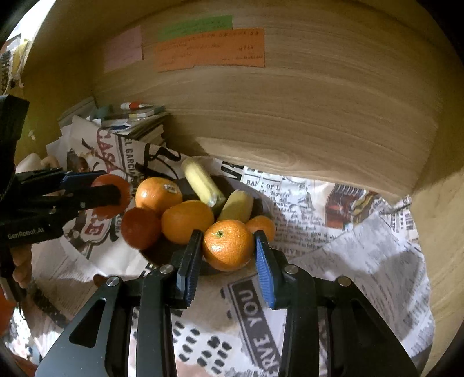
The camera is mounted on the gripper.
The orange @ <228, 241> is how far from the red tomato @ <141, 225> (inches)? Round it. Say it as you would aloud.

Five inches

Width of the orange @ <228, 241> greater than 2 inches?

No

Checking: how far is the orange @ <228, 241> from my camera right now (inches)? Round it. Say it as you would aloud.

Four inches

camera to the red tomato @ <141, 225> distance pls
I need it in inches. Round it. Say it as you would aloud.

Seven inches

